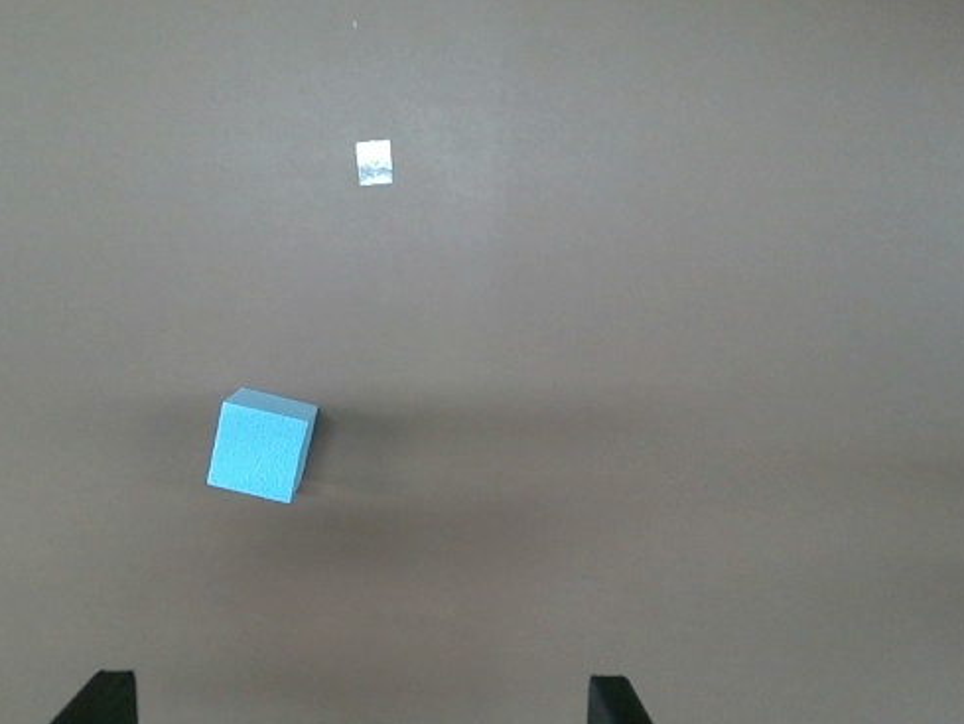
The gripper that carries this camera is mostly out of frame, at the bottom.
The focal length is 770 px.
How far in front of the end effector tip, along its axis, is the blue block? 36.3 cm.
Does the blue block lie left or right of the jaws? Left.
